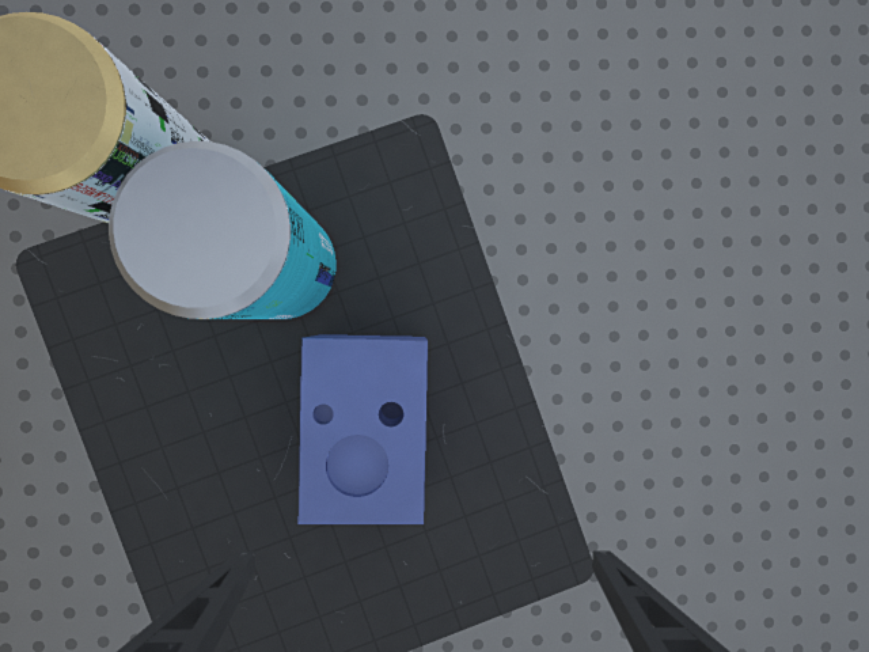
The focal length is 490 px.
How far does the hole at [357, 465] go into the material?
4 mm
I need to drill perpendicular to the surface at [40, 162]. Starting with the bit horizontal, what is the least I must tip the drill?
90°
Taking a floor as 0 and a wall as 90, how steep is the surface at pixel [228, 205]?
0°
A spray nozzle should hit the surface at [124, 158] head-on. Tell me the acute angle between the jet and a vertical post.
90°
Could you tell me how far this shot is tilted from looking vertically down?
3°
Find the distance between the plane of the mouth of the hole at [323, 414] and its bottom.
6 mm
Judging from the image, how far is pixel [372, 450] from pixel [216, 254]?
127 mm
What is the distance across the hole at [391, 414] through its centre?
13 mm
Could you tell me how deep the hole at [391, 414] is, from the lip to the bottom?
21 mm
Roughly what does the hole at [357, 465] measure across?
32 mm
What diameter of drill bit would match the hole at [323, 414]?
10 mm
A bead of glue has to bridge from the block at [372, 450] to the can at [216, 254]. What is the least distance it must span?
15 mm
